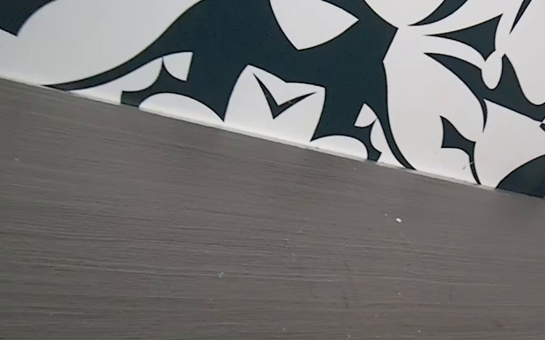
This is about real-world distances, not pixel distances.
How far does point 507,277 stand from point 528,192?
1.016 feet

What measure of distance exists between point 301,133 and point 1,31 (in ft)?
1.11

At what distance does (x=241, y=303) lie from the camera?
0.43 meters

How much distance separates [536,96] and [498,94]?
0.07 m

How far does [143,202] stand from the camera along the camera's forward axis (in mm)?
481

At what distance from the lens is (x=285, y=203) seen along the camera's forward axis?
1.785 feet

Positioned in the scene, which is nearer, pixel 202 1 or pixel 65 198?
pixel 65 198

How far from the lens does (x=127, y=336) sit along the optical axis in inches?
14.83

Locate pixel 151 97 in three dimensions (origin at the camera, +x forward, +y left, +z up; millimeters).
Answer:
(610, 135, 79)

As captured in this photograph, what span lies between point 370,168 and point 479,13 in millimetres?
247

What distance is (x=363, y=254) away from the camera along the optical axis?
1.718 ft

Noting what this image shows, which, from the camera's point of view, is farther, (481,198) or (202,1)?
(481,198)

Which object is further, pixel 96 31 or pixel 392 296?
pixel 96 31

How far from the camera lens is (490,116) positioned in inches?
27.18

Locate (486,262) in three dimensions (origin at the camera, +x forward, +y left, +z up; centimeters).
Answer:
(59.1, -30.4, -12.2)

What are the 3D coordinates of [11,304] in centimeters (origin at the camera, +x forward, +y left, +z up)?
(37.3, 18.0, -9.3)

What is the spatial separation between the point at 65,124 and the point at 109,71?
90mm

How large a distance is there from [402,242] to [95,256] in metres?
0.34

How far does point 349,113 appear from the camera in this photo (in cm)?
65.7

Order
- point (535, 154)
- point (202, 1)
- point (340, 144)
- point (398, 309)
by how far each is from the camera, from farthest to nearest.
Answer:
point (535, 154), point (340, 144), point (202, 1), point (398, 309)

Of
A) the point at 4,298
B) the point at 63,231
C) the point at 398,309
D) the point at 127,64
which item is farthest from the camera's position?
the point at 127,64

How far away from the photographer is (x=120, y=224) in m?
0.45

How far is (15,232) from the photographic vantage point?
417mm
